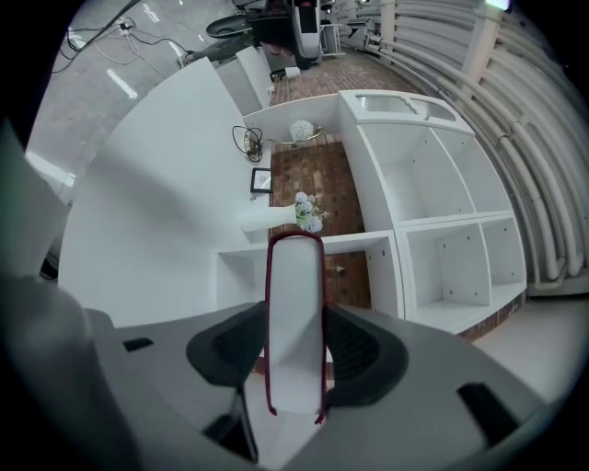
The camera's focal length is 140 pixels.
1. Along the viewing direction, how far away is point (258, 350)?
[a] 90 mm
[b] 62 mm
a
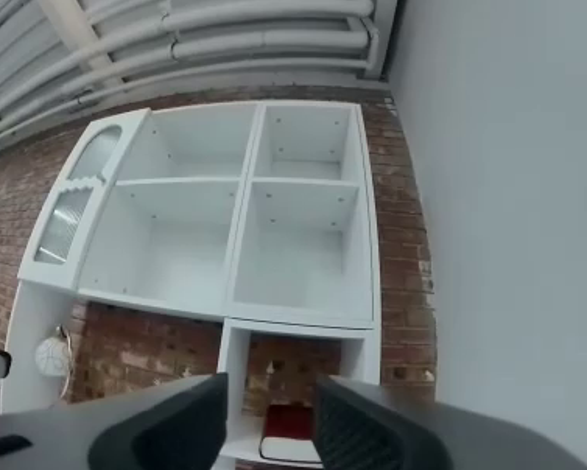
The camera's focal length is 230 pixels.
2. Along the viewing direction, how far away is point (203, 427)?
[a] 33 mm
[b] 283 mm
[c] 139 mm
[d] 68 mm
d
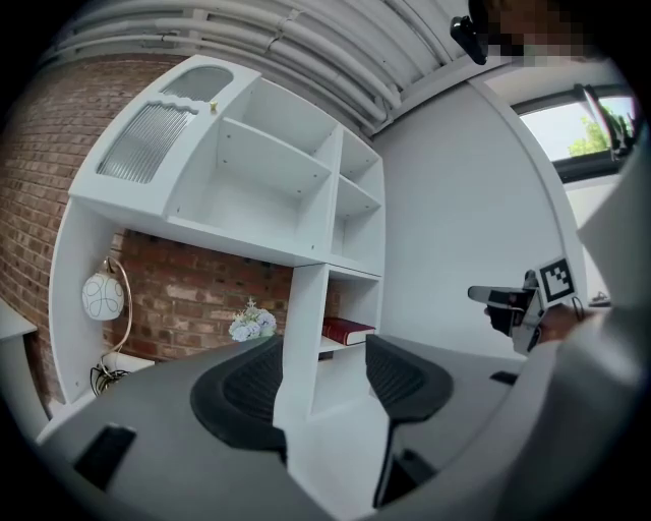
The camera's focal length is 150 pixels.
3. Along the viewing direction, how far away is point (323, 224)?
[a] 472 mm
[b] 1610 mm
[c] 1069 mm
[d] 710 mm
a
